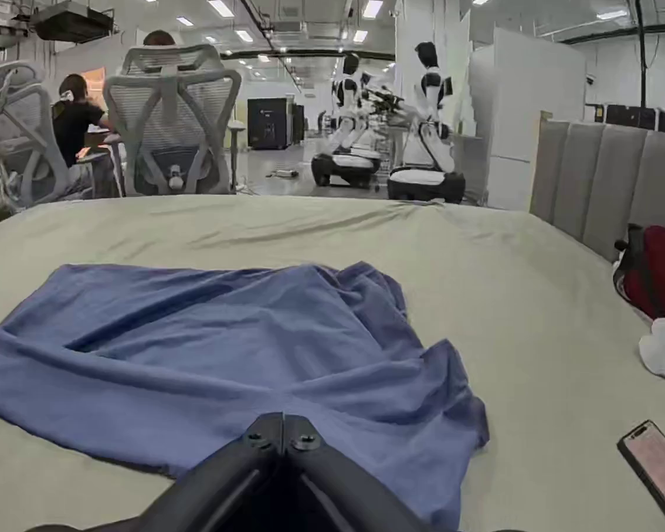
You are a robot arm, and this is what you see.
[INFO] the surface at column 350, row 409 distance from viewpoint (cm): 26.5
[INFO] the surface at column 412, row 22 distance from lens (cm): 468.1
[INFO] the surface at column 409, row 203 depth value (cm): 106.3
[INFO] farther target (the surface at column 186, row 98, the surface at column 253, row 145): surface at column 253, row 145
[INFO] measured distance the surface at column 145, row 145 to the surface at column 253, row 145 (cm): 625.0
